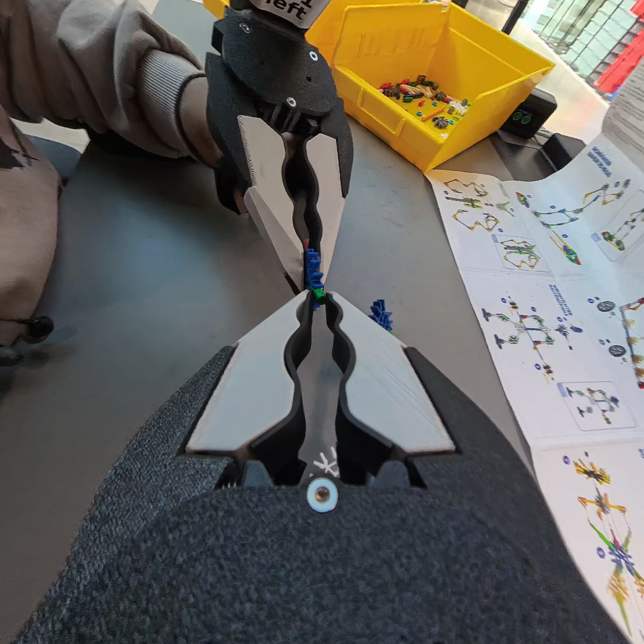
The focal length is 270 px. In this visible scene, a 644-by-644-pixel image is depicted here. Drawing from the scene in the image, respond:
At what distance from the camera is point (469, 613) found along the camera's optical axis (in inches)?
1.53

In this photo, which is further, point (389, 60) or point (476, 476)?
point (389, 60)

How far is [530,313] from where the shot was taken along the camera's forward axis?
0.304 m

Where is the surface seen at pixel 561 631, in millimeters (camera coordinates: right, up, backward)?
(33, -43, -38)

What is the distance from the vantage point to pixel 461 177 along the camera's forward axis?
39.9 centimetres

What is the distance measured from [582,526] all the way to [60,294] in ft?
1.429

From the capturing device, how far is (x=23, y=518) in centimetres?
14.5

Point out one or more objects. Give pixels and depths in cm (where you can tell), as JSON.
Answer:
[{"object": "blue connector", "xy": [312, 266], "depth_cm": 15.9}, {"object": "green rod", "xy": [318, 294]}]

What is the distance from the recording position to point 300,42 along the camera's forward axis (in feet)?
0.552

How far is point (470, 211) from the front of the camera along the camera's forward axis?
1.204ft

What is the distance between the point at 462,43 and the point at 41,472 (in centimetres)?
77.7

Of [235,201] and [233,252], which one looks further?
[233,252]

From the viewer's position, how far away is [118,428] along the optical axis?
173mm

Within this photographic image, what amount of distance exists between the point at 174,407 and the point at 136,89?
0.279 metres

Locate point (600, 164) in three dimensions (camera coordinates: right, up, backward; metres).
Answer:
(0.374, 0.211, -0.363)

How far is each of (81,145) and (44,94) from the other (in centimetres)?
9.0

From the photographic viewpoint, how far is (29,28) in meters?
0.209

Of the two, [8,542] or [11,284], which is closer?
[8,542]
